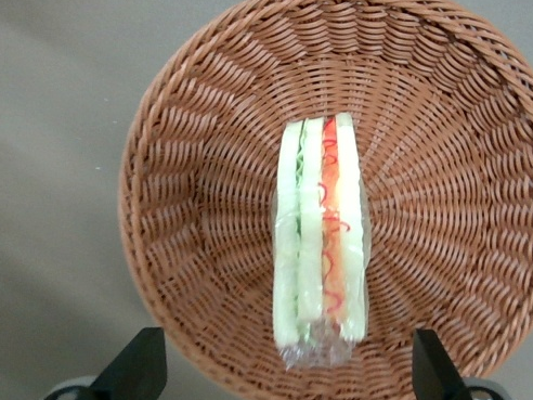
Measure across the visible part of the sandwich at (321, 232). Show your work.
Real size ≈ 14.5 cm
Edges: (321, 117), (321, 366)
Apparent size = 366 - 117 = 249 px
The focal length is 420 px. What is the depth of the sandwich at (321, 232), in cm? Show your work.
Distance = focal length × real size / apparent size = 420 × 14.5 / 249 = 24.5 cm
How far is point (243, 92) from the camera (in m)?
0.30
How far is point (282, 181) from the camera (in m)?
0.25
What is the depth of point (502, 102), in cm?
26.8
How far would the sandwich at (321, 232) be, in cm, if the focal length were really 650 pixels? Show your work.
Distance = focal length × real size / apparent size = 650 × 14.5 / 249 = 37.9 cm
